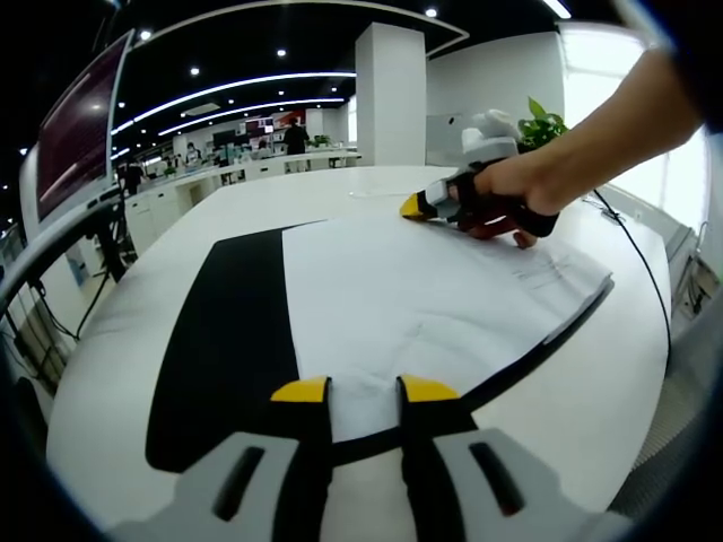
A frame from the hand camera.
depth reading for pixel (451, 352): 5.2 inches
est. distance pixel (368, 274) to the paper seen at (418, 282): 1.8 inches
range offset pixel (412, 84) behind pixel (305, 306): 80.8 inches
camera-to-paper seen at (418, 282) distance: 7.8 inches
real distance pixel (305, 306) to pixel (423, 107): 125.8 inches
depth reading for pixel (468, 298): 6.8 inches
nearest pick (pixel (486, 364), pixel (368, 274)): pixel (486, 364)
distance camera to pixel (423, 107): 96.4 inches
